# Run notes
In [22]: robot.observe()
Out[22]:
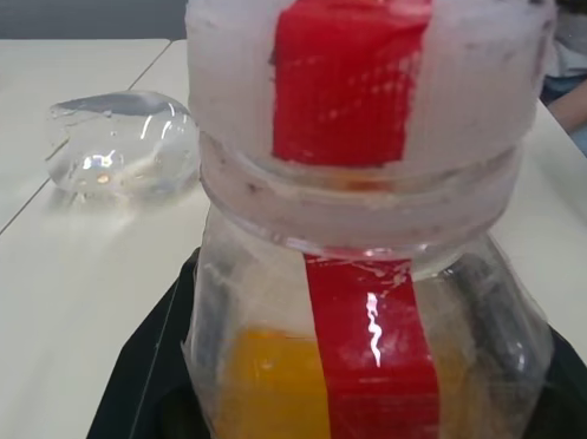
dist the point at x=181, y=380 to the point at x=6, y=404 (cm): 19.1
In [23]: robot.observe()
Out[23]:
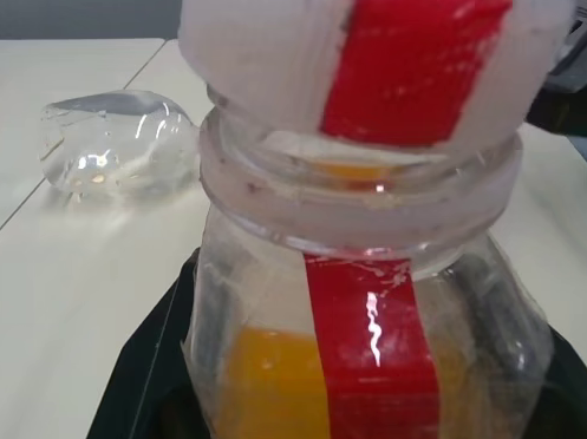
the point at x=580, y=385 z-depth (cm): 6.4
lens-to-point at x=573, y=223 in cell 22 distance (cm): 29.4
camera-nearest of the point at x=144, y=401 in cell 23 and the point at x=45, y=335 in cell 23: point at x=144, y=401 in cell 23
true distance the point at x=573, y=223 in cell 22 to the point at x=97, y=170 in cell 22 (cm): 30.9
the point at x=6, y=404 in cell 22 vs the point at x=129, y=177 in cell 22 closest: point at x=6, y=404 in cell 22
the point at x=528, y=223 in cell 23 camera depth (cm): 29.2
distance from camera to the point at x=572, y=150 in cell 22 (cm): 36.4
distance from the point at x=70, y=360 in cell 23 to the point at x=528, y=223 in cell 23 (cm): 27.0
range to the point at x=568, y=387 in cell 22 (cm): 6.4
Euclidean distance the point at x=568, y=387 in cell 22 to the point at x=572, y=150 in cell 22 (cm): 35.9
